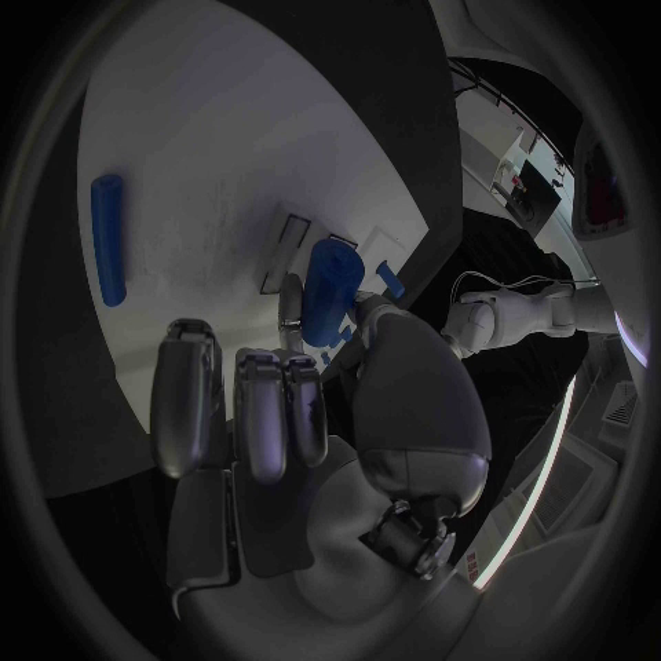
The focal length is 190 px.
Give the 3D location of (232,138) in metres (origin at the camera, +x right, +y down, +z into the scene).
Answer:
(-0.044, -0.073, 0.063)

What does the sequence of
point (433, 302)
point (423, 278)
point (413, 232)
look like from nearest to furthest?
point (413, 232) → point (423, 278) → point (433, 302)

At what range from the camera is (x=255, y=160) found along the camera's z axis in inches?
3.06

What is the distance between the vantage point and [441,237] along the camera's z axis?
35.6 centimetres

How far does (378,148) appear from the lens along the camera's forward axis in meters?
0.114

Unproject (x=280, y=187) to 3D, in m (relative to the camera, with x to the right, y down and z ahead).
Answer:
(-0.027, -0.069, 0.098)

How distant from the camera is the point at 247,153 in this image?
2.86 inches

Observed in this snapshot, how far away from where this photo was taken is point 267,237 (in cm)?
11.7

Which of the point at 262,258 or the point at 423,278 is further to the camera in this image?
the point at 423,278

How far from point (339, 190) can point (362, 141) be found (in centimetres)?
3.5

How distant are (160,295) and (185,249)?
30mm

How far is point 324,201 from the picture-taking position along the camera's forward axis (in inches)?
4.89

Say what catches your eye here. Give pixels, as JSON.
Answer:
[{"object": "blue cylinder", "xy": [329, 289]}, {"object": "loose blue rod", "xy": [109, 238]}]

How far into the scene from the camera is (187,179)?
0.062 metres

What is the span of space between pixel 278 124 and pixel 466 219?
4.763ft

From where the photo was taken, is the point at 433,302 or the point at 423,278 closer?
the point at 423,278

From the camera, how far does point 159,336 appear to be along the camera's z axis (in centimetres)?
10.3

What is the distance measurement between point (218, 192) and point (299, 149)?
1.94 inches
